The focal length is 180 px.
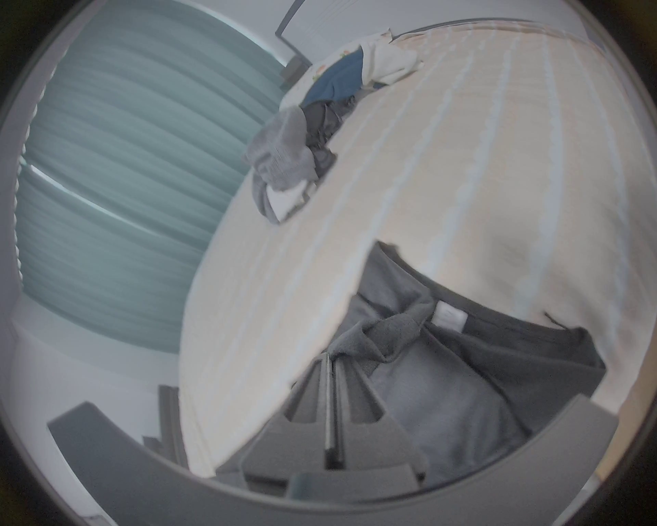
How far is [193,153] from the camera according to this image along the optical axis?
3.291 ft

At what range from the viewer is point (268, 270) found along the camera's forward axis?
1.067 feet

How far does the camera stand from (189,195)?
114.2 cm

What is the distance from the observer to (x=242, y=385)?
0.269 meters

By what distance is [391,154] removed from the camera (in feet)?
0.691

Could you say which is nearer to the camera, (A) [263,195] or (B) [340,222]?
(B) [340,222]

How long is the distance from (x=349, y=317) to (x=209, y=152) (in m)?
1.573

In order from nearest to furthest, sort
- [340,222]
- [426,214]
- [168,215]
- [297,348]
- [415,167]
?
[426,214], [415,167], [297,348], [340,222], [168,215]

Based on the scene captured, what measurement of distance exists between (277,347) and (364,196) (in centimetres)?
24.1

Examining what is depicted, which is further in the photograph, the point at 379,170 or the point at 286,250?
the point at 286,250

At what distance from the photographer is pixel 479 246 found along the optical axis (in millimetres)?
113

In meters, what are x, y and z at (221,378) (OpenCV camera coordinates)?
(-0.256, 0.275, 0.339)

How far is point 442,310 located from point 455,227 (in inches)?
2.81

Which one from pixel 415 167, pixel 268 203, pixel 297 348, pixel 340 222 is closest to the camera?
pixel 415 167

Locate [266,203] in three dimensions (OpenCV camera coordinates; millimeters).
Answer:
(-130, -127, 355)

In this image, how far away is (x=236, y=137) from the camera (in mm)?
1105

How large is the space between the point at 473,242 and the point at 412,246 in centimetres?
5.3

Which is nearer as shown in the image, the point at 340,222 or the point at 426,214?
the point at 426,214

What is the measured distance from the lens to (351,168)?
26.0cm

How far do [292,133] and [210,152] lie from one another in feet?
4.261

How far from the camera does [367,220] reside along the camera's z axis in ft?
0.665

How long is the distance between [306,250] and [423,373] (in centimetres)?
21.4

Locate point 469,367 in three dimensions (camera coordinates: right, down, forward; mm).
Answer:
(93, 68, 86)
